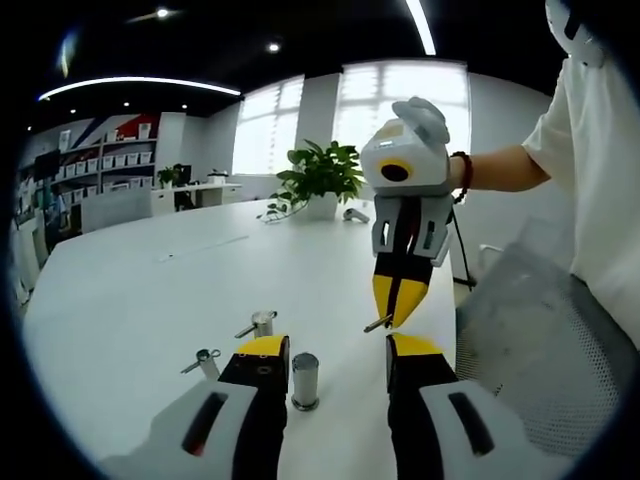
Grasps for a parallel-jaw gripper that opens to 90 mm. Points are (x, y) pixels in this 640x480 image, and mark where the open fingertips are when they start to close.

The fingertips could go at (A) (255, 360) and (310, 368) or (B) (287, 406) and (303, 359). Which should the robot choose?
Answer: B

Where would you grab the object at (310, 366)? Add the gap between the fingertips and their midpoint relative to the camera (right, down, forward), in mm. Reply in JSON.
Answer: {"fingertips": [[276, 365], [338, 400]], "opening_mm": 63, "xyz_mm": [-24, 115, 146]}

